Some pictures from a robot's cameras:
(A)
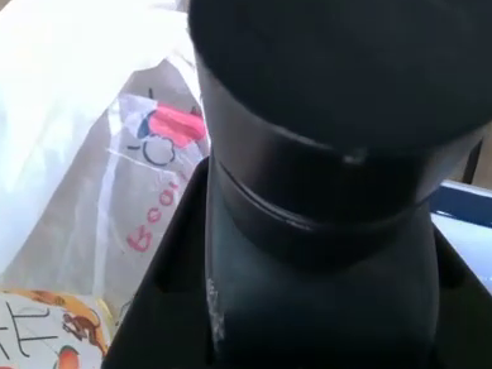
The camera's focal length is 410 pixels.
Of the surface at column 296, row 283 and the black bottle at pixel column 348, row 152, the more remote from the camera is the surface at column 296, row 283.
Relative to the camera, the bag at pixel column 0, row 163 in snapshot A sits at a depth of 10.4 inches.
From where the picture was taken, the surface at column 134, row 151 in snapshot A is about 11.5 inches away.
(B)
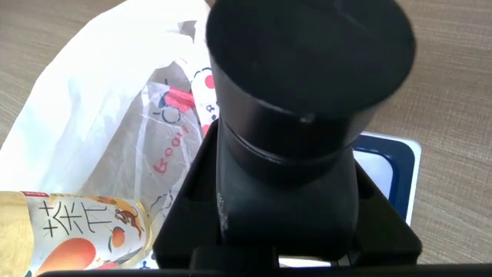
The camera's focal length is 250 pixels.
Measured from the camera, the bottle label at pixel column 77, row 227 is 7.2 inches away.
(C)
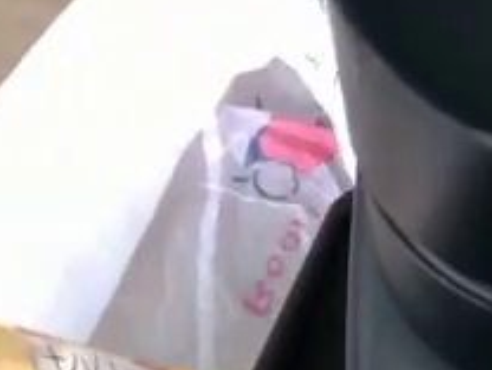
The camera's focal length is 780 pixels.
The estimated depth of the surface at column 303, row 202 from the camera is 15.2 inches.
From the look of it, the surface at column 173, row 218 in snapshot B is 3.0 inches from the camera.
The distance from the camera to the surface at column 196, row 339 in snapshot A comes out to 2.9 inches.
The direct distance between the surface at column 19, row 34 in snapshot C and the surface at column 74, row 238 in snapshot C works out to 8.3 inches.
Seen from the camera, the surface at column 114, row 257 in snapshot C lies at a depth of 16.0 inches.
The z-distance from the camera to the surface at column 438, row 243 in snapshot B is 7.7 inches.
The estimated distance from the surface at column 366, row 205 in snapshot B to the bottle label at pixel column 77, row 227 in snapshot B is 7.8 inches.
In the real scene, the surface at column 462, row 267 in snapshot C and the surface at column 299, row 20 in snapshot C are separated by 14.0 inches, point to point.
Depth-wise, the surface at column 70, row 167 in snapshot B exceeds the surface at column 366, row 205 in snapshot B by 7.6 inches.
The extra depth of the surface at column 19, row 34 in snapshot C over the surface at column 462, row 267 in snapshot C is 20.0 inches.
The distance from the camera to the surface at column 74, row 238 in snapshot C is 15.8 inches.
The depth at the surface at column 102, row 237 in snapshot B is 7.9 inches.
